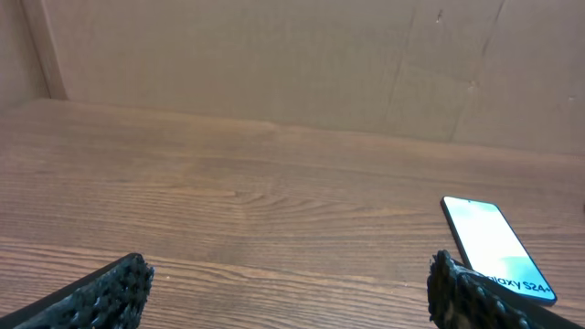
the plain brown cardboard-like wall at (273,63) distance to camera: 574 mm
